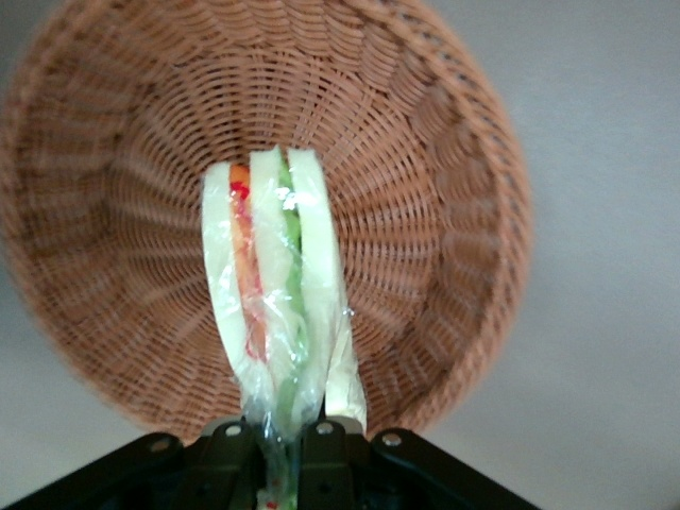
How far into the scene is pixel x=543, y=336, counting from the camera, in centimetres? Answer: 28.2 cm
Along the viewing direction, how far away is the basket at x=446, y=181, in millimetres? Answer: 230 mm
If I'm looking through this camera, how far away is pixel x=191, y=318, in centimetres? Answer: 28.5 cm
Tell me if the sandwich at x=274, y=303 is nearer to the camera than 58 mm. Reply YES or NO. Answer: NO
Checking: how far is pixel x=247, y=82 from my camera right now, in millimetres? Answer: 232 mm
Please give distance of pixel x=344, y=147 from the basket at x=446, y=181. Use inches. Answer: 2.4 in
